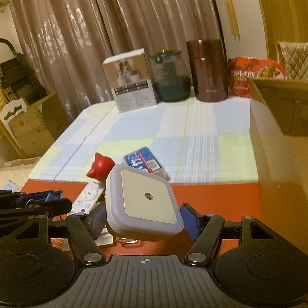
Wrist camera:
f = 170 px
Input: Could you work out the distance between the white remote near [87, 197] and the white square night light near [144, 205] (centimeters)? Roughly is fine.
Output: Estimated: 21 centimeters.
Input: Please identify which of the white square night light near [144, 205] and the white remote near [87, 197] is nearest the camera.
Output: It looks like the white square night light is nearer.
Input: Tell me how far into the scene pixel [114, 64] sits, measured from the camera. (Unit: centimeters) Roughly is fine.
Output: The camera is 49 centimeters from pixel [114, 64].
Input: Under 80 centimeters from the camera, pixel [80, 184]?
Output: Yes
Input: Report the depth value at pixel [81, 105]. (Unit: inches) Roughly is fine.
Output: That's 67 inches.
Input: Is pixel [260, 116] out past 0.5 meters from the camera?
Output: No
